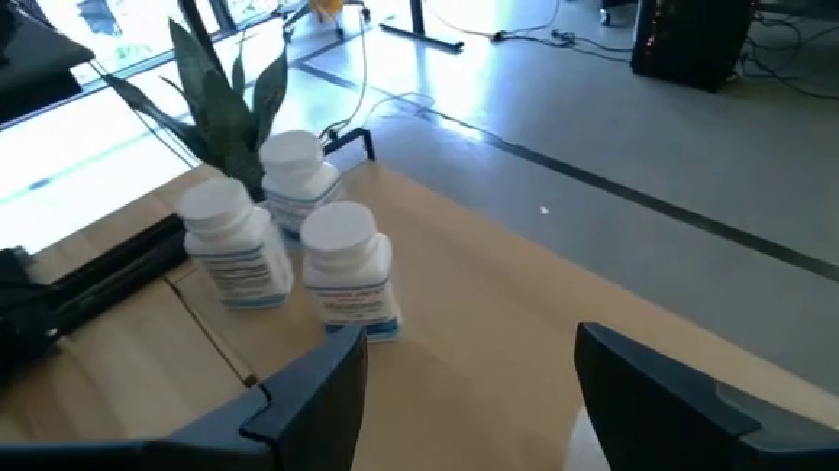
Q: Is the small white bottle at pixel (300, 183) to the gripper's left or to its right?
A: left
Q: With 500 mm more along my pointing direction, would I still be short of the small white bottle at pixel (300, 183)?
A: no
